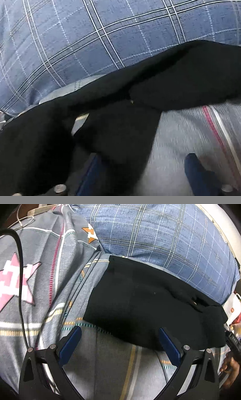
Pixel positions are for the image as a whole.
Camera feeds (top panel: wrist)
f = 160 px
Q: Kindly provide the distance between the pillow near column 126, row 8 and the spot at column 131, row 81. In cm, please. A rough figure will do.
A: 20 centimetres or so.
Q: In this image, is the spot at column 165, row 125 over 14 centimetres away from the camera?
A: yes
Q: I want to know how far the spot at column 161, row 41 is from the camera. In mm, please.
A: 330 millimetres, roughly.
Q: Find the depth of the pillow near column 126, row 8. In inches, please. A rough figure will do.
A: Roughly 12 inches from the viewpoint.
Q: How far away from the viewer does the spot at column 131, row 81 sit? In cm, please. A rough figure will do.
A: The camera is 21 centimetres from the spot at column 131, row 81.
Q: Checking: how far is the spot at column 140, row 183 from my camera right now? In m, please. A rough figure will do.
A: Its depth is about 0.14 metres.
